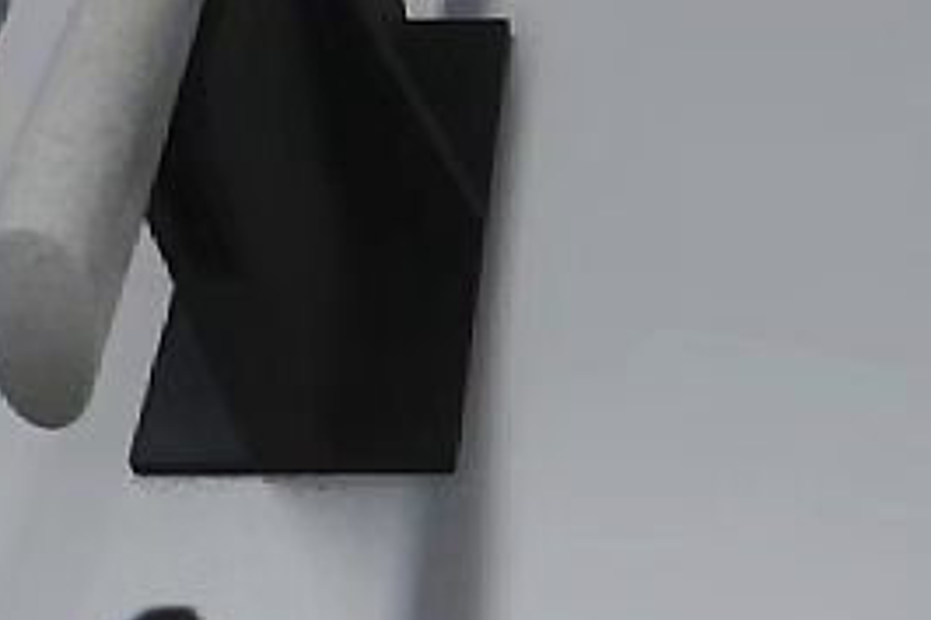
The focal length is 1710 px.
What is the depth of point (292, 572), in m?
0.395
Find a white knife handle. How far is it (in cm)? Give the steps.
Location: (89, 152)
Edges: (33, 104), (164, 142)
Span in the image = √((164 − 33)² + (142 − 104)²) = 136 px
Physical span ≈ 2.2 cm
Depth = focal length × physical span / span in the image = 1710 × 2.2 / 136 = 27.7 cm
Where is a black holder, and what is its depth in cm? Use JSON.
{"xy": [327, 162], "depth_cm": 40.8}
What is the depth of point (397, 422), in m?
0.414
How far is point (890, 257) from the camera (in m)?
0.443
